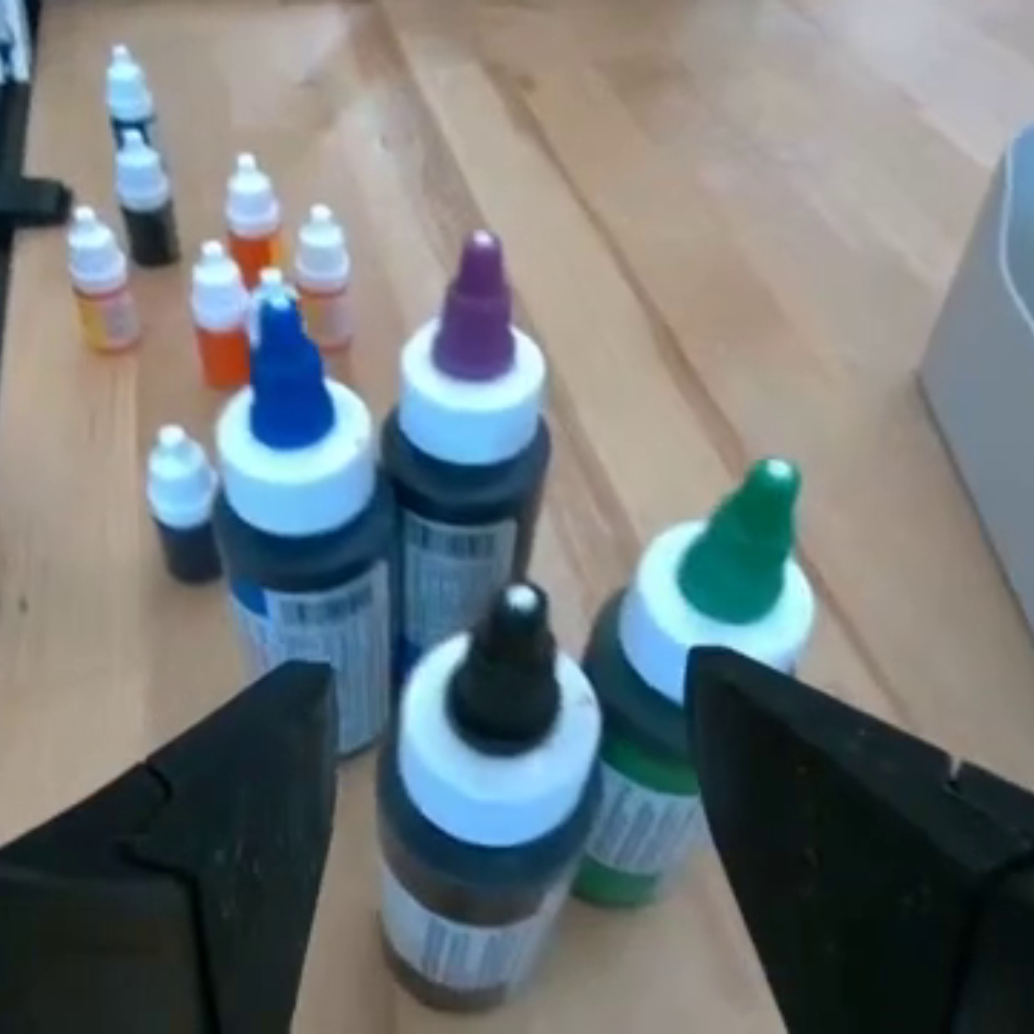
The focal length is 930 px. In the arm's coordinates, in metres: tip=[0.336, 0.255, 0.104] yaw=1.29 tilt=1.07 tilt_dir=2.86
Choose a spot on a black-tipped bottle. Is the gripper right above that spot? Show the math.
Black-tipped bottle: at (481, 776)
Where the gripper would land: (514, 690)
Offset right in the image ≈ -0.003 m
Offset up in the image ≈ -0.004 m
Image right, in the arm's axes = (cos(yaw), sin(yaw)) = (cos(1.29), sin(1.29)) = (0.277, 0.961)
Image up, in the arm's axes = (-sin(yaw), cos(yaw)) = (-0.961, 0.277)
Move = offset right * image right + offset up * image up = -0.003 * (0.277, 0.961) + (-0.004) * (-0.961, 0.277) = (0.003, -0.004) m
New position = tip + move = (0.336, 0.255) + (0.003, -0.004) = (0.339, 0.251) m
Length of the move = sqrt(0.003^2 + (-0.004)^2) = 0.005 m
Lined up (within 0.02 m)? 0.005 < 0.02, so yes
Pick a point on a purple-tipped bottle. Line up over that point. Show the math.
Purple-tipped bottle: at (466, 432)
Where the gripper would land: (514, 690)
Offset right in the image ≈ -0.003 m
Offset up in the image ≈ 0.066 m
Image right, in the arm's axes = (cos(yaw), sin(yaw)) = (cos(1.29), sin(1.29)) = (0.277, 0.961)
Image up, in the arm's axes = (-sin(yaw), cos(yaw)) = (-0.961, 0.277)
Move = offset right * image right + offset up * image up = -0.003 * (0.277, 0.961) + 0.066 * (-0.961, 0.277) = (-0.064, 0.015) m
New position = tip + move = (0.336, 0.255) + (-0.064, 0.015) = (0.272, 0.270) m
Length of the move = sqrt((-0.064)^2 + 0.015^2) = 0.066 m
Lined up before moving (within 0.02 m)? 0.066 >= 0.02, so no
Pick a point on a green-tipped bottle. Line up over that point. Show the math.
Green-tipped bottle: at (745, 558)
Where the gripper would land: (514, 690)
Offset right in the image ≈ 0.035 m
Offset up in the image ≈ 0.025 m
Image right, in the arm's axes = (cos(yaw), sin(yaw)) = (cos(1.29), sin(1.29)) = (0.277, 0.961)
Image up, in the arm's axes = (-sin(yaw), cos(yaw)) = (-0.961, 0.277)
Move = offset right * image right + offset up * image up = 0.035 * (0.277, 0.961) + 0.025 * (-0.961, 0.277) = (-0.014, 0.041) m
New position = tip + move = (0.336, 0.255) + (-0.014, 0.041) = (0.322, 0.296) m
Length of the move = sqrt((-0.014)^2 + 0.041^2) = 0.043 m
Lined up before moving (within 0.02 m)? 0.043 >= 0.02, so no
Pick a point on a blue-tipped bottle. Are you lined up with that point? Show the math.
Blue-tipped bottle: at (294, 518)
Where the gripper would land: (514, 690)
Offset right in the image ≈ -0.033 m
Offset up in the image ≈ 0.048 m
Image right, in the arm's axes = (cos(yaw), sin(yaw)) = (cos(1.29), sin(1.29)) = (0.277, 0.961)
Image up, in the arm's axes = (-sin(yaw), cos(yaw)) = (-0.961, 0.277)
Move = offset right * image right + offset up * image up = -0.033 * (0.277, 0.961) + 0.048 * (-0.961, 0.277) = (-0.055, -0.018) m
New position = tip + move = (0.336, 0.255) + (-0.055, -0.018) = (0.281, 0.237) m
Length of the move = sqrt((-0.055)^2 + (-0.018)^2) = 0.058 m
Lined up (within 0.02 m)? 0.058 >= 0.02, so no
